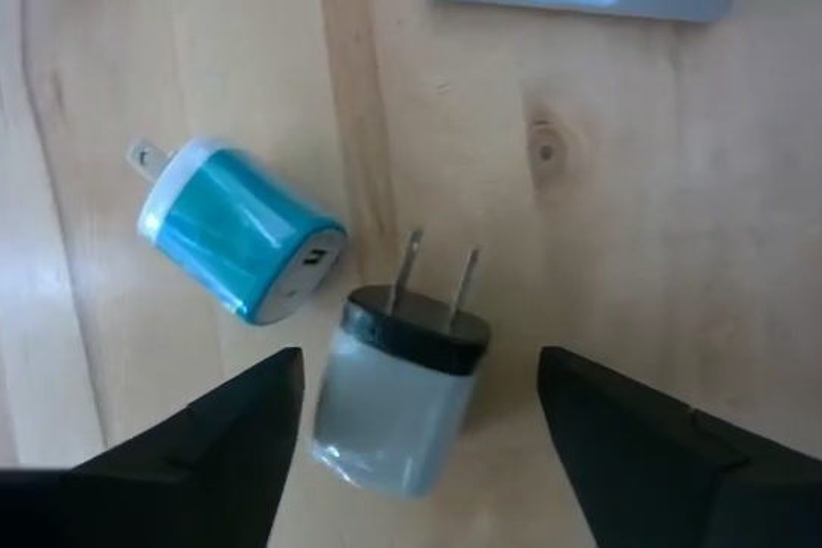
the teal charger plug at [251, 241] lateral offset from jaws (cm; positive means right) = -4
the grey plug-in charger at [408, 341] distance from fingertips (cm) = 2
